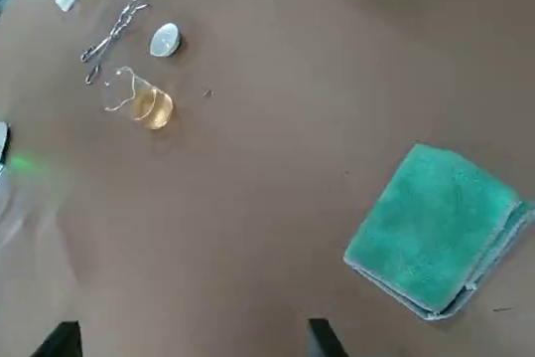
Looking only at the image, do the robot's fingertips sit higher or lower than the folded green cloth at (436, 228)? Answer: lower
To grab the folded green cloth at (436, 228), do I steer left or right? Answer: right
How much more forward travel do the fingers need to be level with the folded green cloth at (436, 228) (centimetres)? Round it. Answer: 21
